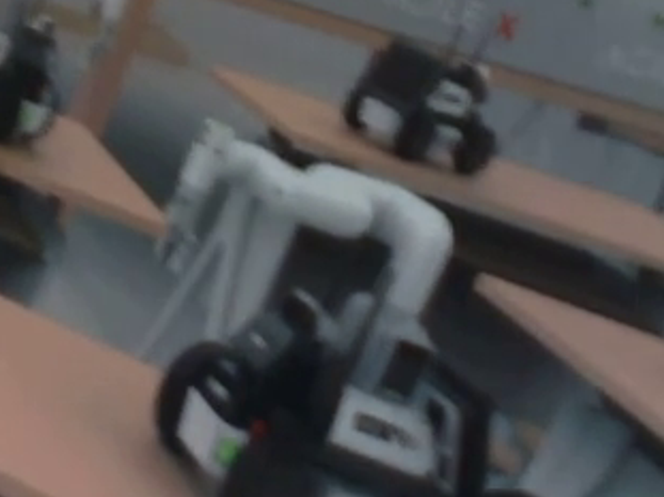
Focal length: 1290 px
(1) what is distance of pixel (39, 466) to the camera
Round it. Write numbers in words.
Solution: Twenty-three centimetres
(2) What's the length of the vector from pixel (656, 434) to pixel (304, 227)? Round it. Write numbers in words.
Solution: Six centimetres
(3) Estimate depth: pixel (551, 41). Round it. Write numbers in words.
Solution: Twenty centimetres
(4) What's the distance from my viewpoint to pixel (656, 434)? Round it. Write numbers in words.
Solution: Eighteen centimetres
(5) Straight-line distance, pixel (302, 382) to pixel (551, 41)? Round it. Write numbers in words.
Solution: Six centimetres
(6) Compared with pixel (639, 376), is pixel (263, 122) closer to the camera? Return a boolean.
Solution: False
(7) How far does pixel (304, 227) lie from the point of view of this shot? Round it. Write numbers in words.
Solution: Twenty-one centimetres
